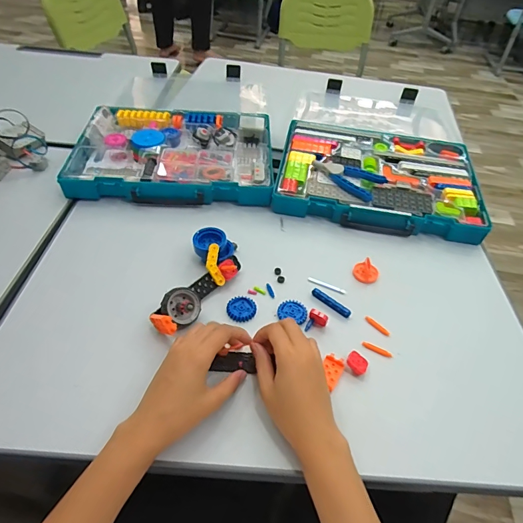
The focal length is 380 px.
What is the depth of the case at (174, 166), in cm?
73.4
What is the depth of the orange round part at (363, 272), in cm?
57.2
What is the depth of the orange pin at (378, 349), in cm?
48.8
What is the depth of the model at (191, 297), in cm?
52.4
